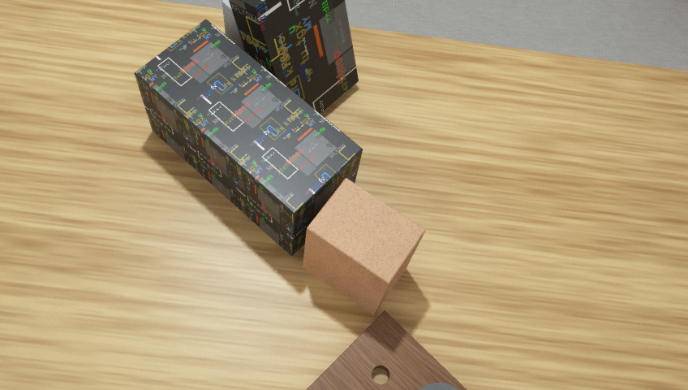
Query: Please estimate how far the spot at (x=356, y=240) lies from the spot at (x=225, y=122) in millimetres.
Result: 136 mm
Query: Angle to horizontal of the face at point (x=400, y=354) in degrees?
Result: 0 deg
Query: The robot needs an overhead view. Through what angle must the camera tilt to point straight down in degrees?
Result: 26 deg
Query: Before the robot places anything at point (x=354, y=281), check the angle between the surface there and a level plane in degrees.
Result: 90 deg
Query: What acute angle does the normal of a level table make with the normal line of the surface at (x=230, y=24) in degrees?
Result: 90 deg
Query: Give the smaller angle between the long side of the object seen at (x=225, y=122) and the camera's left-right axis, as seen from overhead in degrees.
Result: 42 deg
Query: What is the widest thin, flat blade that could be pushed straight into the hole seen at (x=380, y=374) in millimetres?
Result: 15 mm
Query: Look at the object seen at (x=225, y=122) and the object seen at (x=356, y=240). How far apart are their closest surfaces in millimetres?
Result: 6 mm
